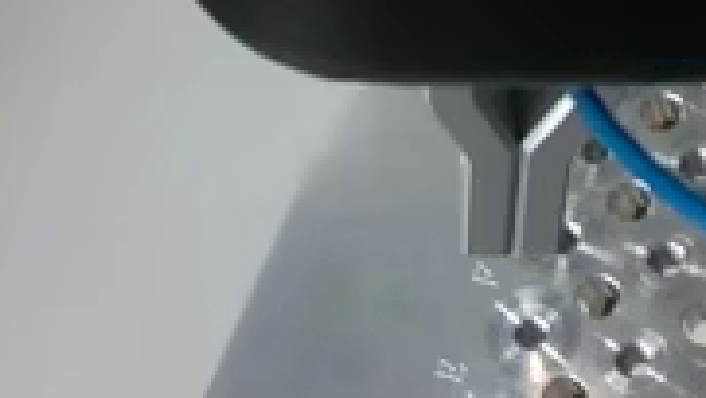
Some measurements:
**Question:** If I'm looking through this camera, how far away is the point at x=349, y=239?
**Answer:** I'd estimate 244 millimetres.

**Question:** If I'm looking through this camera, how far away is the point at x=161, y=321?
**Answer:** I'd estimate 255 millimetres.

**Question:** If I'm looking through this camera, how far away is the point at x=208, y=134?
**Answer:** I'd estimate 274 millimetres.

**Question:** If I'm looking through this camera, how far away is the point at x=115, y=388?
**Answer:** I'd estimate 252 millimetres.

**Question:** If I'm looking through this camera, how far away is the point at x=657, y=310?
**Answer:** I'd estimate 212 millimetres.

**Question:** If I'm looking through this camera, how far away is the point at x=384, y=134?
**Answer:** I'd estimate 253 millimetres.

